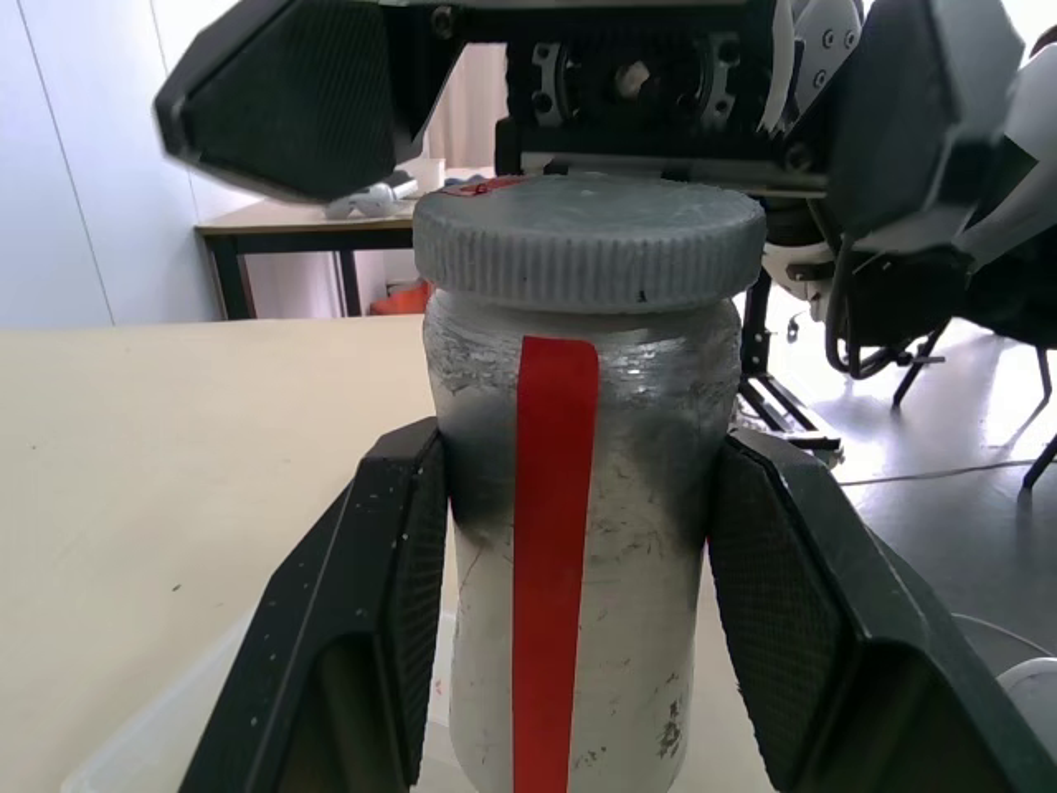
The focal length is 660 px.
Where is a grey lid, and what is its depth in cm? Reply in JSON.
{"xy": [585, 243], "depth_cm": 6.9}
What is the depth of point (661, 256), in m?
0.07
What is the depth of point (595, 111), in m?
0.12
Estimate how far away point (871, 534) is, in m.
0.07
